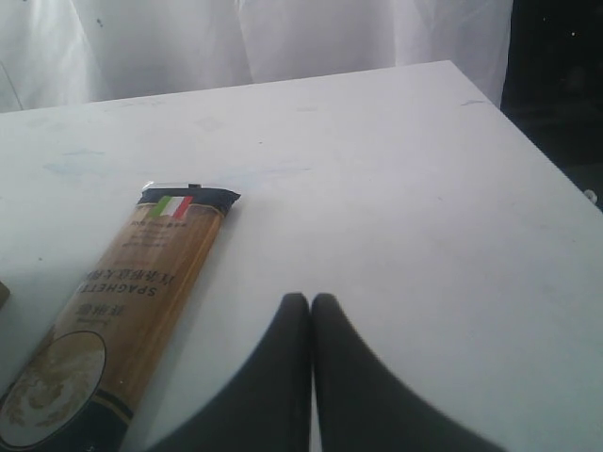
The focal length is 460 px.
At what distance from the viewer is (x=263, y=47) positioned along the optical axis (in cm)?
75.6

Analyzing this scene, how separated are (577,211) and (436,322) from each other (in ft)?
0.603

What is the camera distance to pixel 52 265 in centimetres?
40.6

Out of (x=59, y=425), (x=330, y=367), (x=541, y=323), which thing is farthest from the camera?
(x=541, y=323)

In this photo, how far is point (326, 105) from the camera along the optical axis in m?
0.622

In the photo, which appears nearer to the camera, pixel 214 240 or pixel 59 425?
pixel 59 425

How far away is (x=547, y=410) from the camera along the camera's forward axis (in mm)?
267

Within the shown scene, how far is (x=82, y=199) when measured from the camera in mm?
487

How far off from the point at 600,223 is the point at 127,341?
0.378 m

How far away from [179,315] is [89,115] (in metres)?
0.440

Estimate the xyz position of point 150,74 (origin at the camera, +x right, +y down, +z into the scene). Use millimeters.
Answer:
(-247, -219, 771)

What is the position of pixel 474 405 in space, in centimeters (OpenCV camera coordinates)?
(10.2, 11.6, 27.3)

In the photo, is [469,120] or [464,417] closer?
[464,417]

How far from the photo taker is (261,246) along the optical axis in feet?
1.319

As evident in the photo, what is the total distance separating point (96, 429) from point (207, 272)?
0.474ft

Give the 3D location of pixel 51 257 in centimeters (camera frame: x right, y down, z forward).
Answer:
(-22.0, 4.4, 41.4)

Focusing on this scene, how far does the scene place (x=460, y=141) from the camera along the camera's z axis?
1.698 feet

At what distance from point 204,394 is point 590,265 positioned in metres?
0.295

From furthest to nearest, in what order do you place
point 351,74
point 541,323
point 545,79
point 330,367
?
point 545,79
point 351,74
point 541,323
point 330,367

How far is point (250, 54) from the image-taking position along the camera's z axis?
0.763m

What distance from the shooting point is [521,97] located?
2174 millimetres

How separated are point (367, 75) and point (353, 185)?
0.959 ft
